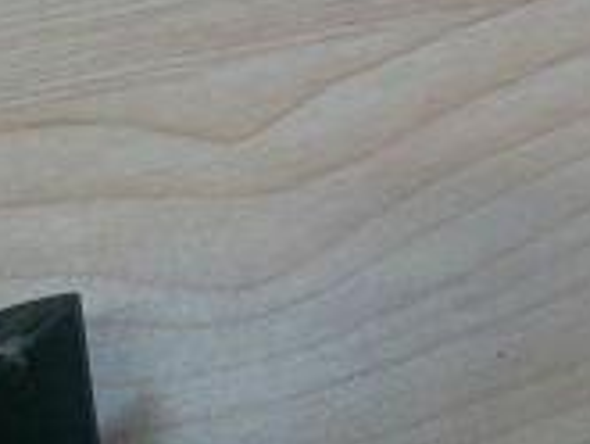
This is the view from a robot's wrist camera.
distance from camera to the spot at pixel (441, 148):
11.8 centimetres
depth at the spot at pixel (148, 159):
12.2 centimetres
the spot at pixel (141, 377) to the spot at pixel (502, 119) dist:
6.5 centimetres
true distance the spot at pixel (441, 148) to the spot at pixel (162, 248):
4.4 centimetres
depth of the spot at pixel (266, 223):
11.4 centimetres
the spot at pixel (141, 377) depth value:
10.5 centimetres
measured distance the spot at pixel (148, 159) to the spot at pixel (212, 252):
1.9 centimetres
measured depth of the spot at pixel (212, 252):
11.3 centimetres
